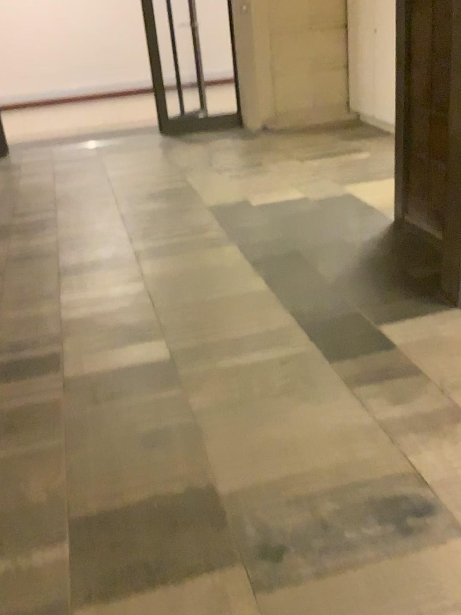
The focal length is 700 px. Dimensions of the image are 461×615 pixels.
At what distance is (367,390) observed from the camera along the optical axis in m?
2.59

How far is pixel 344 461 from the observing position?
7.25 feet

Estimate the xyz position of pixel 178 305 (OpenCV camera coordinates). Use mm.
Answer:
(-255, -11, 3436)

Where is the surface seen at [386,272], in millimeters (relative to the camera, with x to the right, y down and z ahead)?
(809, -180, 3587)

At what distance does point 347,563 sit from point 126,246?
2826mm

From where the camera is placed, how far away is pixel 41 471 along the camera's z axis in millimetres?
2300

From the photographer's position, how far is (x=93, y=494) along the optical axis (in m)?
2.17

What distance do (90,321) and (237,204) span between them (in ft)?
5.88

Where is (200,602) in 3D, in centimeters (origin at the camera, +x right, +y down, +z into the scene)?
(-7, 74, 175)

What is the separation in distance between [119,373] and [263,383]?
24.4 inches

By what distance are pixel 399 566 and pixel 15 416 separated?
60.8 inches

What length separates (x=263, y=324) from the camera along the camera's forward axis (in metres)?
3.15

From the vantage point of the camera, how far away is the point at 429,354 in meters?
2.79

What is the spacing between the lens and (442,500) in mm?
1993

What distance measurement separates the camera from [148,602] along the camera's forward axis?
1.77 metres

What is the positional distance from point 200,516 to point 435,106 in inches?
102

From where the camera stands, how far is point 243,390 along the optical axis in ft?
8.68
